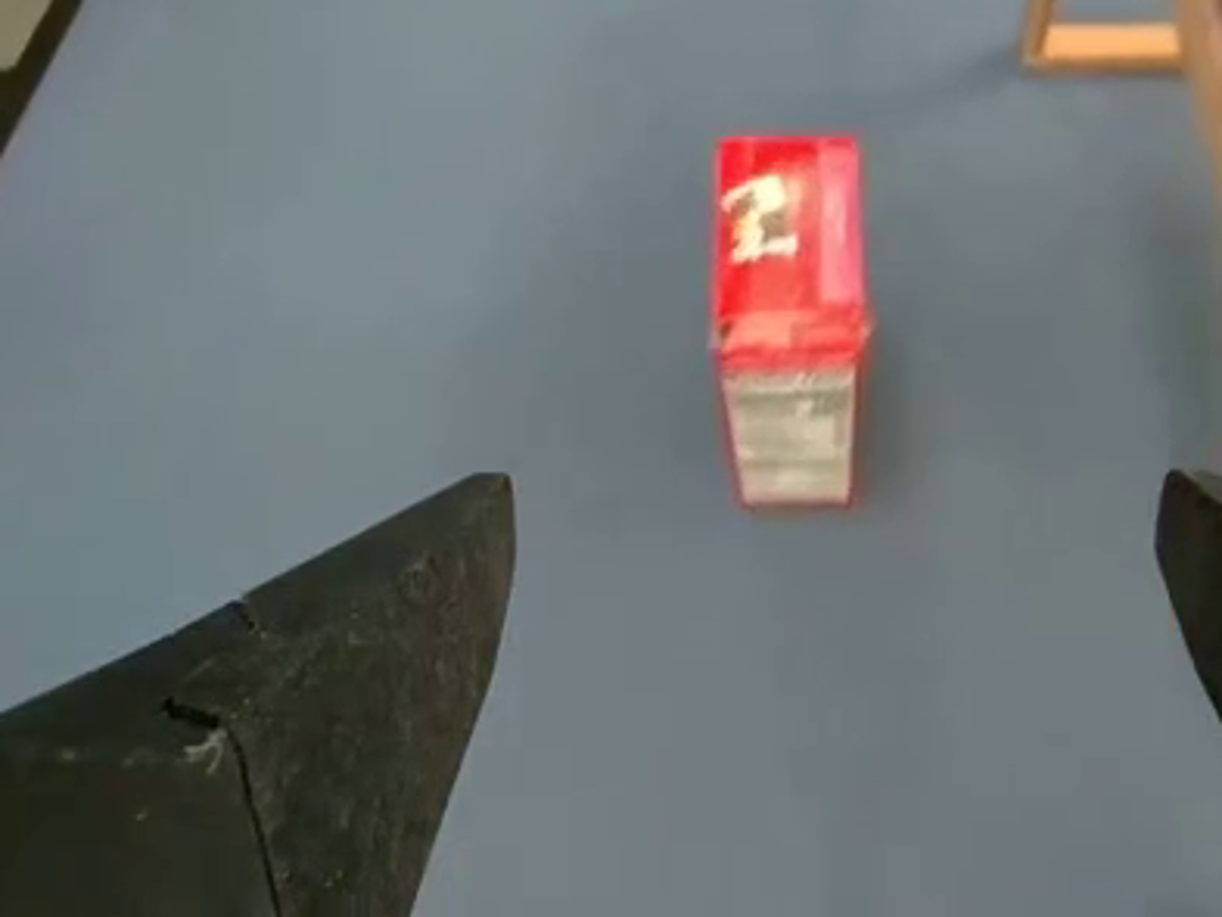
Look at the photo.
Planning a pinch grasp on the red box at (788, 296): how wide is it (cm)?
4.0 centimetres

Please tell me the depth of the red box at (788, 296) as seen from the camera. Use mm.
264 millimetres

